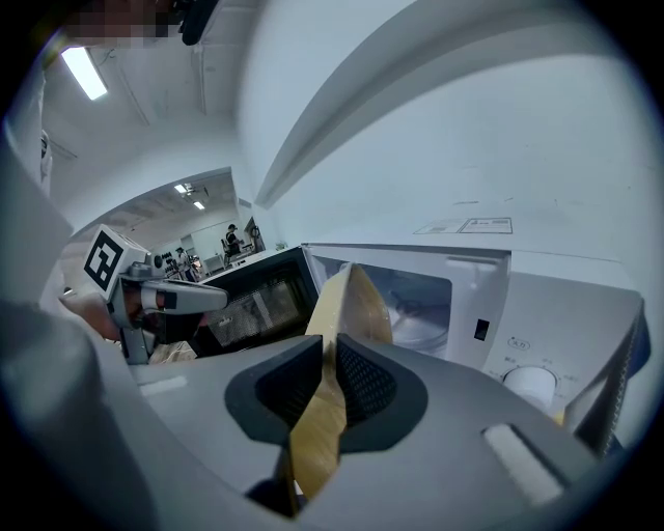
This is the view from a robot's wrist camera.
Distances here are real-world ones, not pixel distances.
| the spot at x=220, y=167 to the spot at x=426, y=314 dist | 270.3 cm |
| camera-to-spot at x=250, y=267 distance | 30.8 cm |
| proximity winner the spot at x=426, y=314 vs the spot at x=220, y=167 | the spot at x=426, y=314 |
